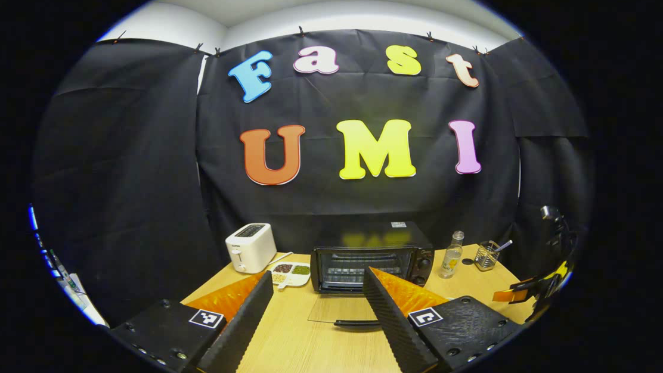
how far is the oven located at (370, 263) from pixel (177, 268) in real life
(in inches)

32.3 inches.

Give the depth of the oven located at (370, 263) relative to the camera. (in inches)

22.3 inches.

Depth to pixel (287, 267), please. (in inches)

23.4 inches.

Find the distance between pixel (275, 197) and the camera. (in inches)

31.5 inches.

